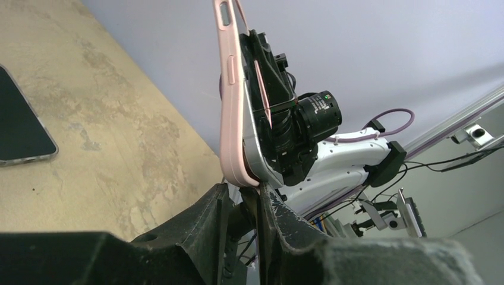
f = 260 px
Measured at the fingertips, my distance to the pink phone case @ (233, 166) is 2.5cm.
